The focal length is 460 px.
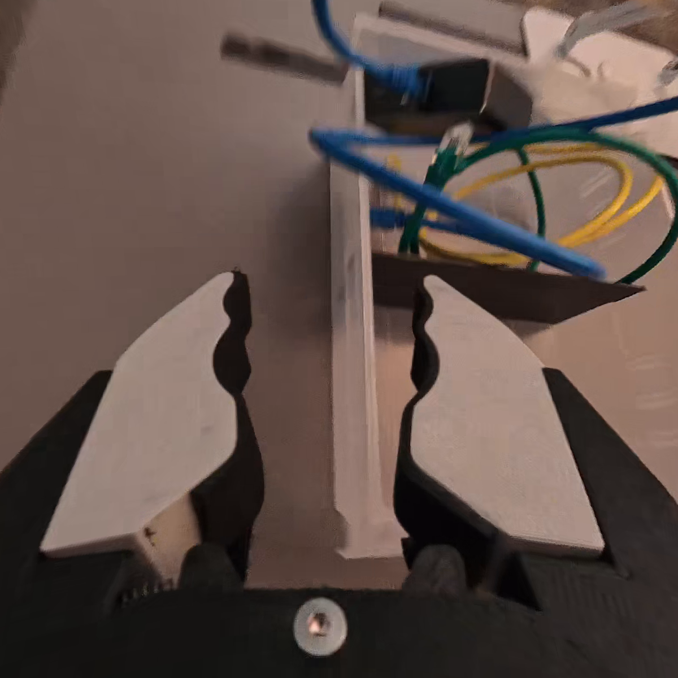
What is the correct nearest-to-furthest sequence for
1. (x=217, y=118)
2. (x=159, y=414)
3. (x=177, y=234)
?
(x=159, y=414)
(x=177, y=234)
(x=217, y=118)

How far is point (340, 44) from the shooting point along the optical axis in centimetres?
19.9

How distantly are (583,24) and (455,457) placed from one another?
21.36 inches

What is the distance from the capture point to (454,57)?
11.14 inches

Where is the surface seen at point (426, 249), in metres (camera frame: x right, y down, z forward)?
(0.060, -0.063, 0.311)

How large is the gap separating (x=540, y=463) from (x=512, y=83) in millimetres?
239

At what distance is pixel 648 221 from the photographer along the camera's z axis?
297 mm

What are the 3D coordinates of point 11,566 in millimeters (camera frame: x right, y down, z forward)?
(-43, 29, 61)

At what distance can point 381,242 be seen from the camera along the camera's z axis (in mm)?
343

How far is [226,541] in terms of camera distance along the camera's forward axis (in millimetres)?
77

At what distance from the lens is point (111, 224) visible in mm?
288

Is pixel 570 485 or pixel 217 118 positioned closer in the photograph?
pixel 570 485

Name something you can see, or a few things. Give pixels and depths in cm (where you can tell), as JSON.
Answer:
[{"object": "green cord", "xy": [676, 190]}, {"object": "dark flat divider", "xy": [496, 296], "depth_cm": 30.9}, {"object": "yellow cord", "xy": [613, 205]}, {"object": "clear plastic bin", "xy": [355, 384]}, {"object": "small dark box-shaped switch", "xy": [455, 85], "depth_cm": 23.1}]

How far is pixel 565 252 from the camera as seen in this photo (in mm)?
185

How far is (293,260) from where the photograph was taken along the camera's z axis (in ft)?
1.041

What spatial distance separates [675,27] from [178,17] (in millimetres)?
2566

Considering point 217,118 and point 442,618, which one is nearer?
point 442,618

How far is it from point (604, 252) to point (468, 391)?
0.966ft
